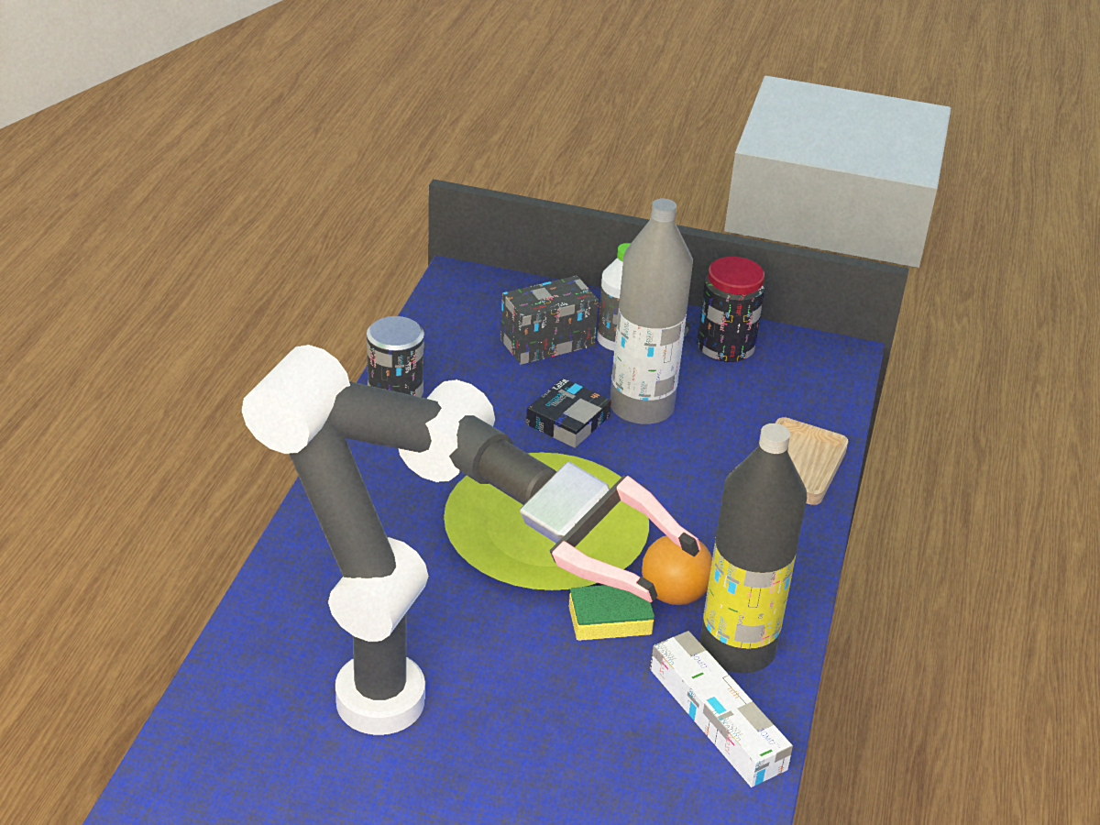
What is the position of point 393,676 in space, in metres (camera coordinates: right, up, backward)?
(-0.163, -0.277, -1.720)

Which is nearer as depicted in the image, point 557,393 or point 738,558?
point 738,558

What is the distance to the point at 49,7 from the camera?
12.799 feet

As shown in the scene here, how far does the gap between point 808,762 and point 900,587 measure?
44.7cm

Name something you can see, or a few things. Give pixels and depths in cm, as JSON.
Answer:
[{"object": "bottle", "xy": [651, 319], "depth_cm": 208.2}]

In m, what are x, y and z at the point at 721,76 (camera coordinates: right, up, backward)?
(0.454, 0.888, -4.349)

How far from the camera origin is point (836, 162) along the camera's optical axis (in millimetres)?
3587

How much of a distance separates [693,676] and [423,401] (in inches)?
17.01

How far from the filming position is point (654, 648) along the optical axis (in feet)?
5.95

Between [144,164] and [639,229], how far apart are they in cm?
184.8

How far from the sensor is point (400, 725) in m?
1.74

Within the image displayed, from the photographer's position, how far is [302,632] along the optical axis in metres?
1.85

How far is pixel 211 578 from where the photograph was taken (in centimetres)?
277.0

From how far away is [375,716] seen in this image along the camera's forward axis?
1.72m

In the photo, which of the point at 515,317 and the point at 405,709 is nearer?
the point at 405,709

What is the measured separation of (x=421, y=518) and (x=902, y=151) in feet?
6.58

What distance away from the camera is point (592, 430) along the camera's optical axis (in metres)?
2.16

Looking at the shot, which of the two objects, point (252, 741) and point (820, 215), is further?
point (820, 215)
